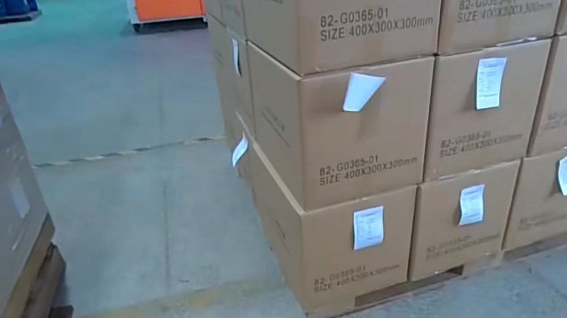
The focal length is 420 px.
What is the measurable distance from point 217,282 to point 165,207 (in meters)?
0.543

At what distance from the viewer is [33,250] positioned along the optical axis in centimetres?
119.5

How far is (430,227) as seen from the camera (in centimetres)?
104.6

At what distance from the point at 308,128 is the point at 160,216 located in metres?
1.047

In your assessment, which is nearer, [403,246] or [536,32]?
[536,32]

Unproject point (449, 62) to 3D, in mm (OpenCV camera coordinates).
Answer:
(347, -202, 869)

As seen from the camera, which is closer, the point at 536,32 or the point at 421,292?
the point at 536,32

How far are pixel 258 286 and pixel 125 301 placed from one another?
404 millimetres

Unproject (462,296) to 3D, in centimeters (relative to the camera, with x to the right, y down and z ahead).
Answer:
(51.4, 39.7, 119.3)

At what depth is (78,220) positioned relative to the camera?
163.1 centimetres

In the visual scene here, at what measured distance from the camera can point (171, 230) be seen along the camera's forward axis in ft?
5.144

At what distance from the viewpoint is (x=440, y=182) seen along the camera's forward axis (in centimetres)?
99.7

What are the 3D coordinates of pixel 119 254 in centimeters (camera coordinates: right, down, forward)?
(-56.7, 33.1, 143.5)

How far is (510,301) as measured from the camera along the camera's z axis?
3.889 ft

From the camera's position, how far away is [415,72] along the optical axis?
861 millimetres

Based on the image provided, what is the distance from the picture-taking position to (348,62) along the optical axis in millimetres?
801

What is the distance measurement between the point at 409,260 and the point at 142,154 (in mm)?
1487

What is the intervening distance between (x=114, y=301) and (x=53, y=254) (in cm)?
26.7

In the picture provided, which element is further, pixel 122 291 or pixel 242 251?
pixel 242 251

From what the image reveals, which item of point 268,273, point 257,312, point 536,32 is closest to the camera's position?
point 536,32

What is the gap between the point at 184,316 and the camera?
1.201 metres

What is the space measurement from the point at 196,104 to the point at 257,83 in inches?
57.62

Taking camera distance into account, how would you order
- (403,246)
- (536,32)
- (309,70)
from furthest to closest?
1. (403,246)
2. (536,32)
3. (309,70)
